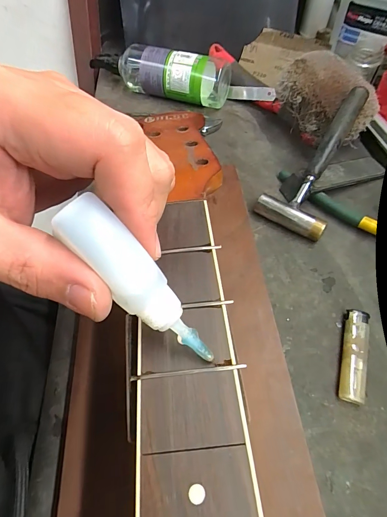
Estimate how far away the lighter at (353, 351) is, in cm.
26.1
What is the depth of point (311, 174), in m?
0.33
